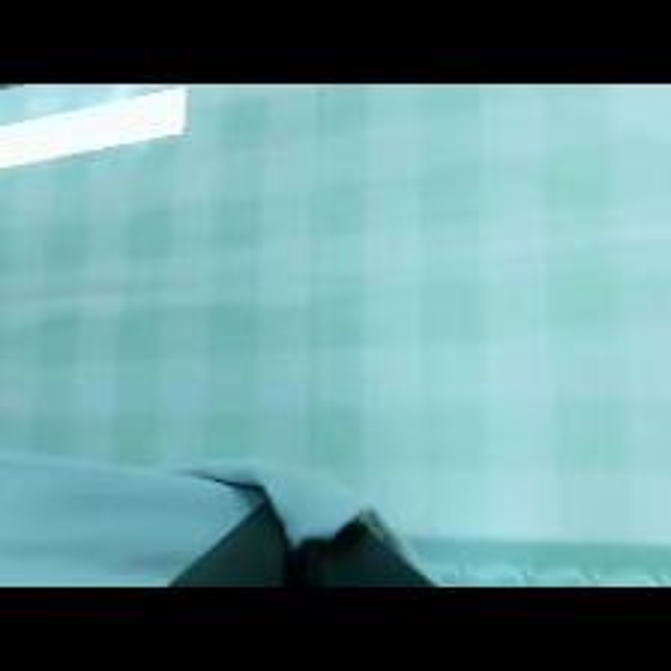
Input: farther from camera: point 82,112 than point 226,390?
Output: yes
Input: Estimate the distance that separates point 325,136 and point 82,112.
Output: 222 mm
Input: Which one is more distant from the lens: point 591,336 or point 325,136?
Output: point 325,136
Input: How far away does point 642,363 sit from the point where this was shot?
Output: 394 mm
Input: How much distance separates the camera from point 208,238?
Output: 515 mm
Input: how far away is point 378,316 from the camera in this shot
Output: 456 mm
